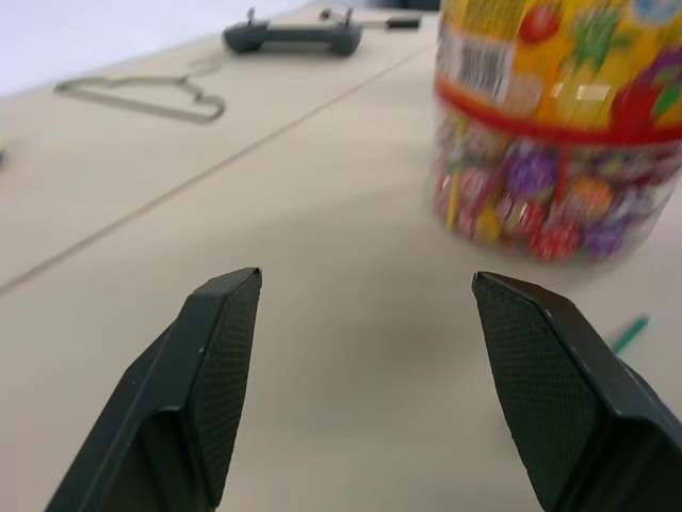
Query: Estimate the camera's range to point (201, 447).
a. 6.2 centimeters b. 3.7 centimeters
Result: a
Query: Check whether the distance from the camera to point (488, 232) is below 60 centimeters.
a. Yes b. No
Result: a
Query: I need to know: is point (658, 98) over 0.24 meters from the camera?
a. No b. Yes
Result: a
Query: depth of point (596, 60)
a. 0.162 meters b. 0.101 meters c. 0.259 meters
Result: a
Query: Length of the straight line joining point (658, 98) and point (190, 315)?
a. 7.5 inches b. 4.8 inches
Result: a
